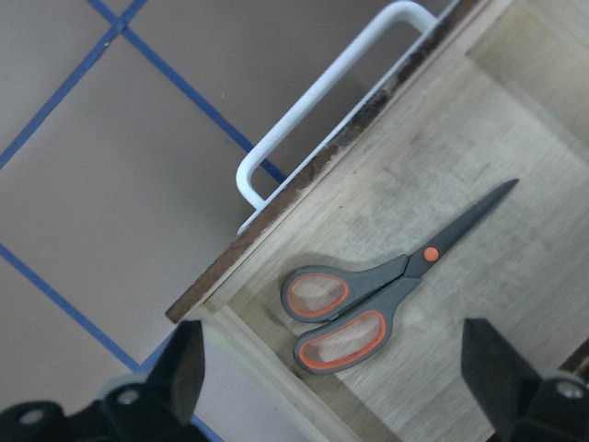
[request] How far must the fingertips go to be at the scissors in millimeters?
[reply] About 126 millimetres
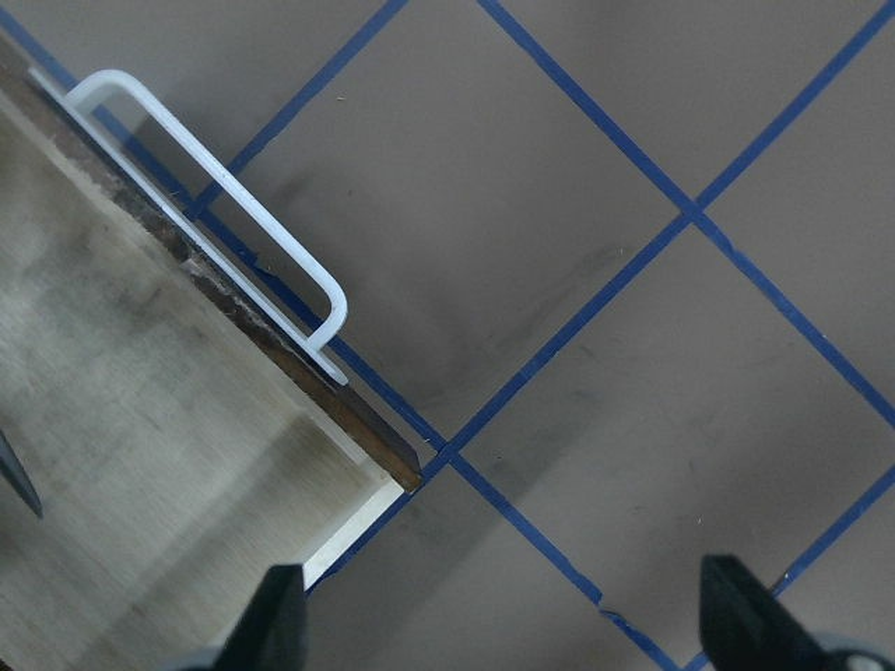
[request] How far must the fingertips go to be at the white bar handle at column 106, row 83 in millimeters?
[reply] About 285 millimetres
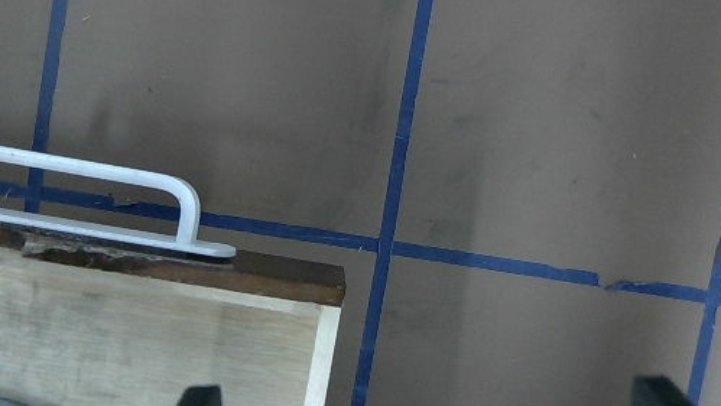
[request] How far must the fingertips go to be at the white bar handle at column 31, row 159 in millimeters?
[reply] About 239 millimetres
